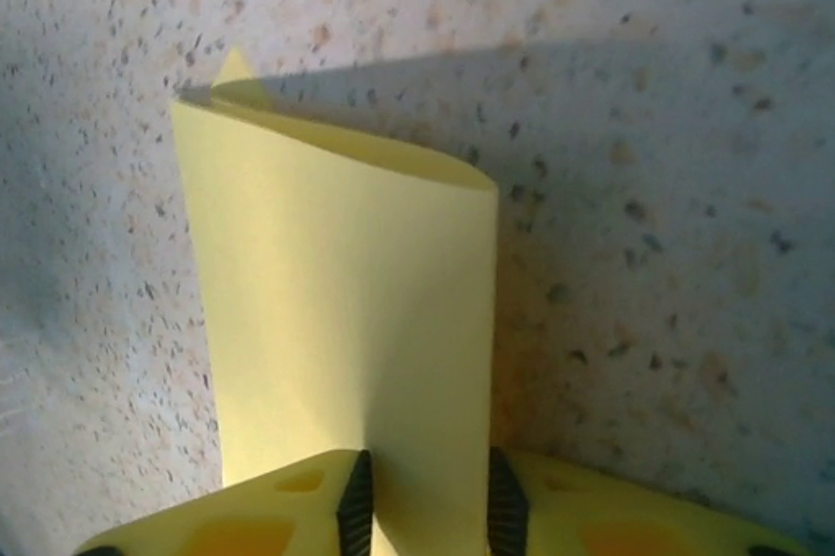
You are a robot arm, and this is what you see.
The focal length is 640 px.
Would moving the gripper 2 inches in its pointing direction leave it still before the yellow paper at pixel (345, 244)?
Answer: no
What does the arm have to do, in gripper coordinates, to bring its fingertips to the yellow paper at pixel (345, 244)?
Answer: 0.5 inches left, then 1.1 inches up, then 0.7 inches forward
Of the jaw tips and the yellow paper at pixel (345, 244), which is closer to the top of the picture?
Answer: the yellow paper at pixel (345, 244)
